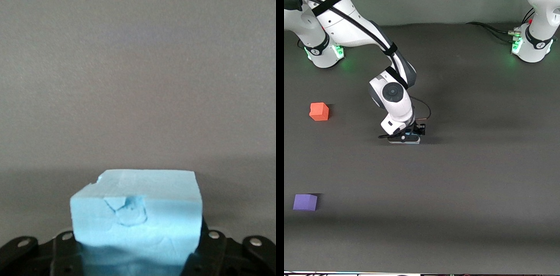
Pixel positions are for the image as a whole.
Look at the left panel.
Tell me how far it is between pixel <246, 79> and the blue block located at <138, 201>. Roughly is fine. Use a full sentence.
The real-world distance between pixel <246, 79> and the blue block located at <138, 201> is approximately 11 cm.
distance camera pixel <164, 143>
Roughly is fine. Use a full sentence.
The range from the camera to pixel <164, 143> is 16 cm.
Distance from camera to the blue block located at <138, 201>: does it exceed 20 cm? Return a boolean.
false
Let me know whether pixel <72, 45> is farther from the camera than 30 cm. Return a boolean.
false
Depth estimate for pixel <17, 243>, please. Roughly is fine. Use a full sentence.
The z-distance from the camera to pixel <17, 243> is 11 cm.
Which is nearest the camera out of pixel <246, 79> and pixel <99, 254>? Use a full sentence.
Depth-wise, of pixel <246, 79> and pixel <99, 254>, the nearer is pixel <99, 254>.
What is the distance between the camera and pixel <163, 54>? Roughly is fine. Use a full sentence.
Pixel <163, 54> is at a depth of 15 cm.
